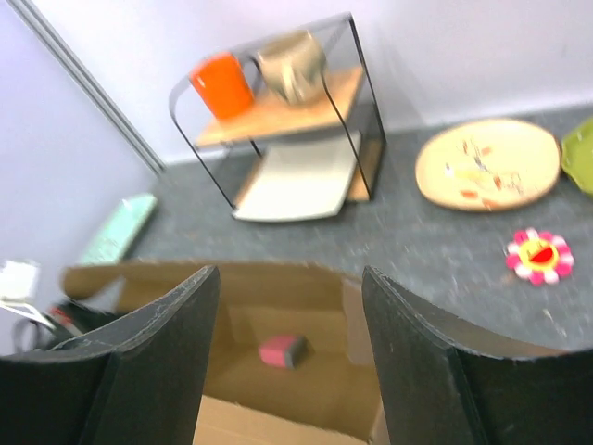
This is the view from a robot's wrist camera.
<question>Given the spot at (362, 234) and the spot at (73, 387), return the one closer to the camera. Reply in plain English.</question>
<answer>I'd say the spot at (73, 387).</answer>
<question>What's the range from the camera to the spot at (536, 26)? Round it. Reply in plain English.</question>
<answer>The spot at (536, 26) sits about 21 inches away.</answer>
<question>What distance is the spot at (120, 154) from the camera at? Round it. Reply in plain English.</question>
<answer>Approximately 39 inches.</answer>
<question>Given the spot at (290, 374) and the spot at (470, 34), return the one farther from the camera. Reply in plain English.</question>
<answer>Farther: the spot at (470, 34)</answer>
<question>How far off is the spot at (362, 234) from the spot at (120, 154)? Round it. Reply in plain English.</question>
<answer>~29 inches</answer>
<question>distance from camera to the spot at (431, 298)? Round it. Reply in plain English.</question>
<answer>It's 18 inches away.</answer>
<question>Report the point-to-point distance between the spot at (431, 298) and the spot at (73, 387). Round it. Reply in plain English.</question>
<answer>Roughly 18 inches.</answer>
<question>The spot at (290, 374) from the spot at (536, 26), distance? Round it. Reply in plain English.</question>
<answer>approx 24 inches</answer>
